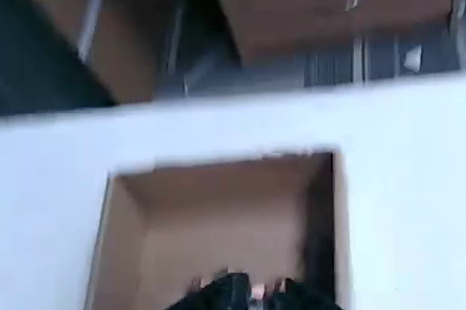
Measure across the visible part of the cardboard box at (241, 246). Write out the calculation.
Physical size ~ 15.7 cm
Edge pixels: (91, 274), (345, 228)
Apparent size = sqrt((345 - 91)**2 + (274 - 228)**2) = 258 px
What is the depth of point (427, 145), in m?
0.388
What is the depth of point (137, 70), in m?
1.344
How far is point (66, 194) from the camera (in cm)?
44.0
